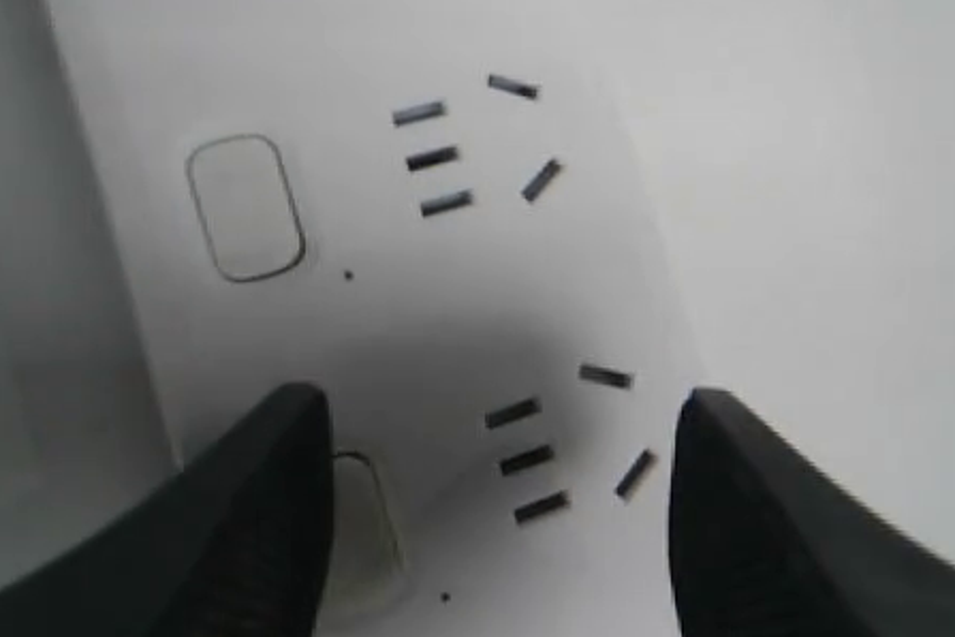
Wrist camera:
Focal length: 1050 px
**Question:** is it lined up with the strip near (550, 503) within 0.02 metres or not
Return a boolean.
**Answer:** True

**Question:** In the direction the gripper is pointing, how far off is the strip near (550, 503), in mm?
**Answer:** 14 millimetres

